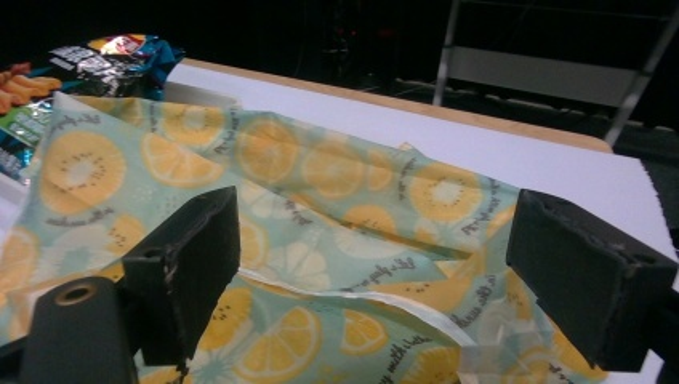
What's the camera's distance to the spot at pixel (197,250) in centimetres? A rough figure will do. Digits only. 7
What's the camera depth reading for the spot at pixel (570,74) in centimetres? A rough figure will do. Digits only. 143
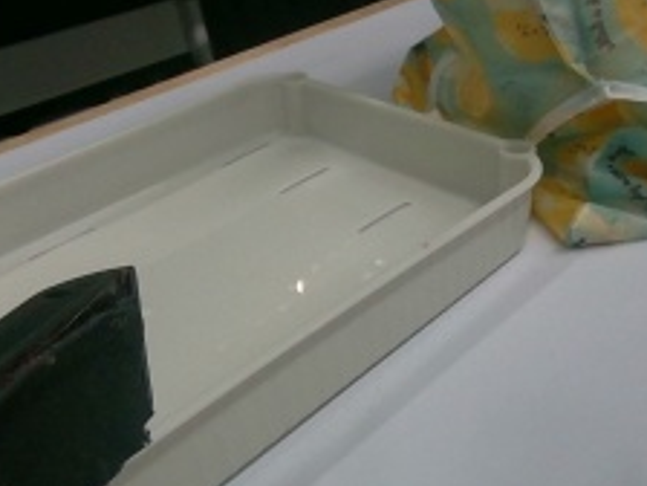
What's the camera's distance to the spot at pixel (440,484) in centimetres? A rough figure will do. Digits only. 19
What's the camera depth reading for the spot at pixel (426,345) in centimetres? A rough figure will do. Digits only. 24
